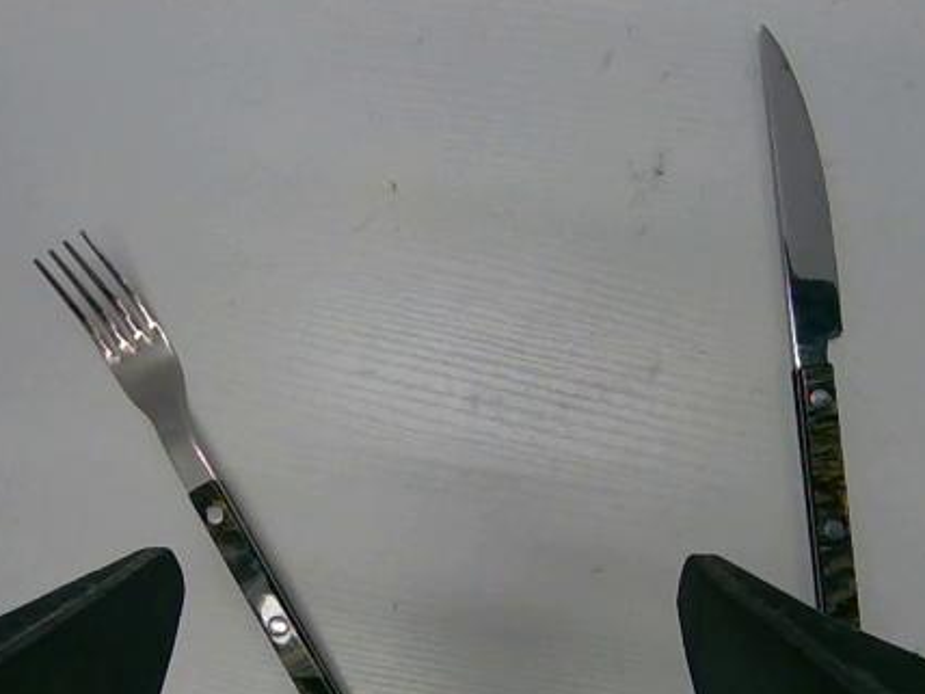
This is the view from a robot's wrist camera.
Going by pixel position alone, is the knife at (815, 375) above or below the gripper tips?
above

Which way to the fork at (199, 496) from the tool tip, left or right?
left

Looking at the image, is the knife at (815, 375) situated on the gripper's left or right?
right

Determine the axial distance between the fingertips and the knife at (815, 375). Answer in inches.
5.2 in

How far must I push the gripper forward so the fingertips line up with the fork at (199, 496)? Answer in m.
0.106 m

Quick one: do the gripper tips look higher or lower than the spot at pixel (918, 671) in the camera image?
higher

